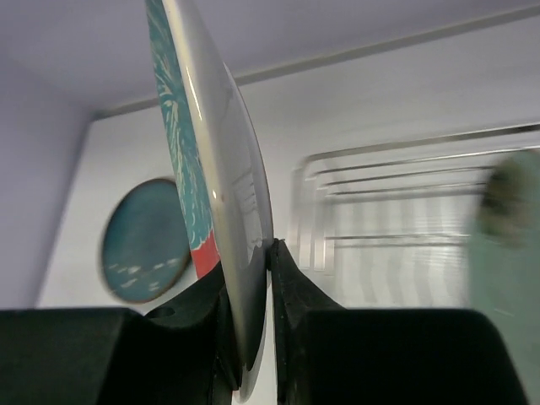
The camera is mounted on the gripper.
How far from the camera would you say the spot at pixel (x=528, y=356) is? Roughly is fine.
33 cm.

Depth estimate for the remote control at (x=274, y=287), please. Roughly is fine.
Remote control not found.

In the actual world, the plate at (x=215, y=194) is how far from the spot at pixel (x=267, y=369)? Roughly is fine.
41 cm.

